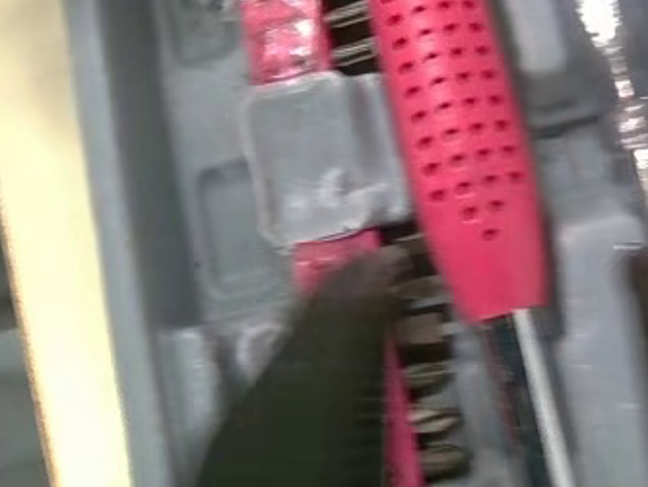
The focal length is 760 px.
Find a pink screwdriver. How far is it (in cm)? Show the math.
Position in the image: (443, 74)
Edges: (420, 226), (536, 196)
Span in the image = sqrt((536 - 420)**2 + (226 - 196)**2) = 120 px
Physical span ~ 2.2 cm
Depth = focal length * physical span / span in the image = 760 * 2.2 / 120 = 13.9 cm
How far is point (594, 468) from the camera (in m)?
0.131
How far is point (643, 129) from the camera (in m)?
0.135
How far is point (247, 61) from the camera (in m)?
0.157
